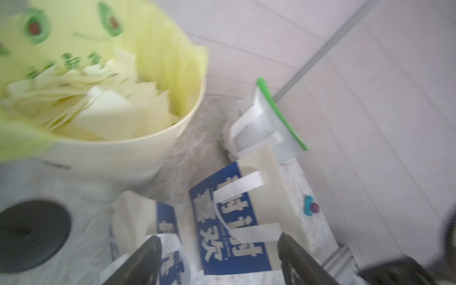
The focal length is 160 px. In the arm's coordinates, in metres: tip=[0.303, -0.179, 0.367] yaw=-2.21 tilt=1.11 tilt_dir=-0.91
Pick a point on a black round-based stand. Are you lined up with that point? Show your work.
Black round-based stand: at (35, 224)
Spot straight below the gripper: (148, 253)
Error right in the picture ≈ -0.202 m
Error up in the picture ≈ 0.040 m
Picture right, in the arm's axes = (cos(yaw), sin(yaw)) = (cos(-2.21), sin(-2.21)) = (-0.597, -0.803)
Picture up, in the arm's axes = (-sin(yaw), cos(yaw)) = (0.803, -0.597)
Move = error right × picture right + error up × picture up = -0.202 × (-0.597, -0.803) + 0.040 × (0.803, -0.597) = (0.153, 0.138) m
Goal = tip + move = (0.303, -0.179) + (0.153, 0.138) = (0.456, -0.041) m
Length of the move = √(0.153² + 0.138²) = 0.206 m
Lined up (within 0.02 m)? 0.206 ≥ 0.02, so no
